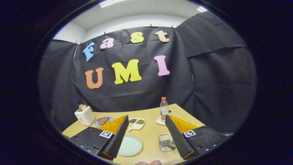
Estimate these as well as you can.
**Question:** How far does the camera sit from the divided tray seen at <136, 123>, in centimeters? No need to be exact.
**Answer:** 49

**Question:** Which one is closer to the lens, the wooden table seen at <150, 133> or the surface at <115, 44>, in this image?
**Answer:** wooden table seen at <150, 133>

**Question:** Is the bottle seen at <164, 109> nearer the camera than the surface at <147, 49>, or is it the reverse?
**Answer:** bottle seen at <164, 109>

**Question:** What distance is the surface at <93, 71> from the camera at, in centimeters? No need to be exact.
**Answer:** 81

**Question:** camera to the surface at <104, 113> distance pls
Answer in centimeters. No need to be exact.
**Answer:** 70

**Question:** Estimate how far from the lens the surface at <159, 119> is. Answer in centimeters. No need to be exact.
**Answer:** 53

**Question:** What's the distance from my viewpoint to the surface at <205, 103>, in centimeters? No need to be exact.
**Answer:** 72

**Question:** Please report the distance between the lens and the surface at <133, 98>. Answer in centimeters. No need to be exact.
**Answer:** 92

